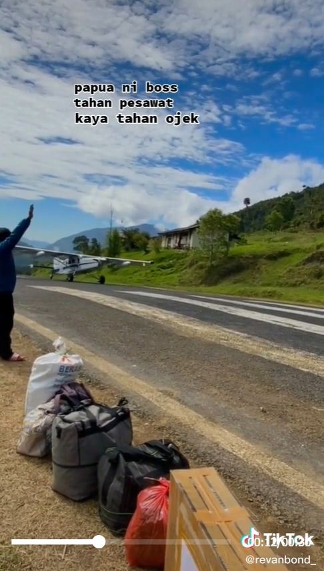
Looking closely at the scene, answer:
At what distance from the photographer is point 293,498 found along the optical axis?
3.14 metres

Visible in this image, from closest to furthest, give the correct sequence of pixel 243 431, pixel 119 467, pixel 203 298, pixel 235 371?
1. pixel 119 467
2. pixel 243 431
3. pixel 235 371
4. pixel 203 298

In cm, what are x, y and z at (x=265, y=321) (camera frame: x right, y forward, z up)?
(247, 1054, -86)

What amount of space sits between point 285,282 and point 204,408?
100ft

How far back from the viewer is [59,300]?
42.7ft

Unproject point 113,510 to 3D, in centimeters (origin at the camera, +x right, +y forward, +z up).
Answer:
(-30, 269, -137)

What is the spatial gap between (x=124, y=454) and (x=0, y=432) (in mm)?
1583

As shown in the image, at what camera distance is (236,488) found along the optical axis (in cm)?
323

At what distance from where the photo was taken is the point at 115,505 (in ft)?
8.83

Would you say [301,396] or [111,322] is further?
[111,322]

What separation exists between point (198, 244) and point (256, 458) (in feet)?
157

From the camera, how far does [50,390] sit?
3.95 m

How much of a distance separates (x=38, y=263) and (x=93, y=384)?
155 feet

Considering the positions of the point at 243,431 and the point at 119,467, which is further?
the point at 243,431

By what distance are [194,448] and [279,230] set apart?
223 feet

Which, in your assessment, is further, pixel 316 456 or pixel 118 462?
pixel 316 456

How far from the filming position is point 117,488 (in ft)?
8.87

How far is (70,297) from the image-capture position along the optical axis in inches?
547

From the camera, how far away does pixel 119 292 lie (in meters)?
17.8

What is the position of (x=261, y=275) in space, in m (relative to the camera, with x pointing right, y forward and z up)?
(8.54, 37.84, 0.86)

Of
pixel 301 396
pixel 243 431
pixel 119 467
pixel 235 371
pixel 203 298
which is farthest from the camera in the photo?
pixel 203 298

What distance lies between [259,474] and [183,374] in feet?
8.53

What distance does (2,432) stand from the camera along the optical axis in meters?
3.88
